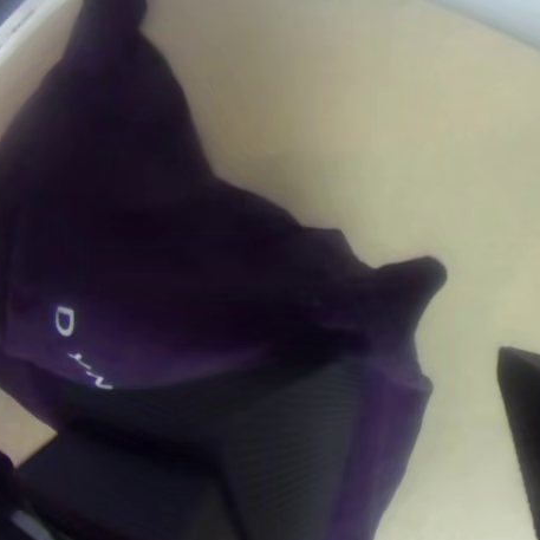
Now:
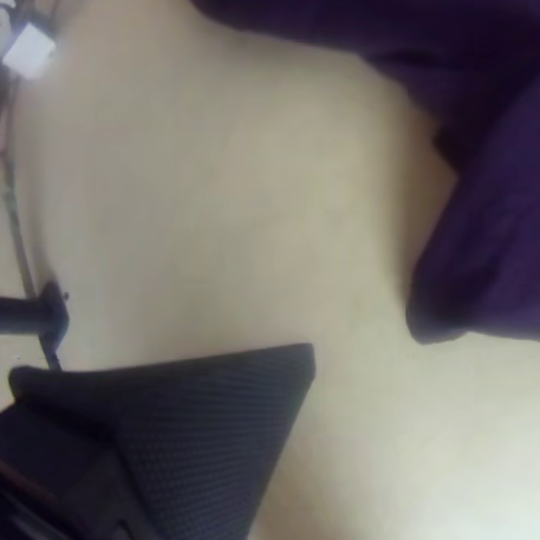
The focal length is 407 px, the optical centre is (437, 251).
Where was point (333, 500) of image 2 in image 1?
out of view
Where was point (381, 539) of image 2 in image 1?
out of view
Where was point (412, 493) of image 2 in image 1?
out of view
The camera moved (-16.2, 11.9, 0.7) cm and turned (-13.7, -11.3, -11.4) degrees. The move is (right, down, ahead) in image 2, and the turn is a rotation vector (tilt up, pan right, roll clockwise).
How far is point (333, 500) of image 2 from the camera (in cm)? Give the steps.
Same point in image 1: out of view, so can't triangulate
Depth by eye ≈ 18.1 cm
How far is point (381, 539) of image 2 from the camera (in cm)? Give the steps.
Same point in image 1: out of view, so can't triangulate
Depth by eye ≈ 17.6 cm
